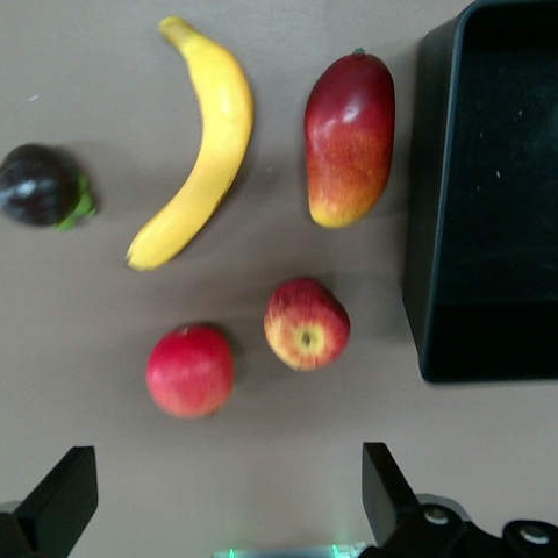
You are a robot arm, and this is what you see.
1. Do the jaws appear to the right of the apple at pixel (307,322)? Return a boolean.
false
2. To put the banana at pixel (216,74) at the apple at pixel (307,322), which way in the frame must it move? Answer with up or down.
down
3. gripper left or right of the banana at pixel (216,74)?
right
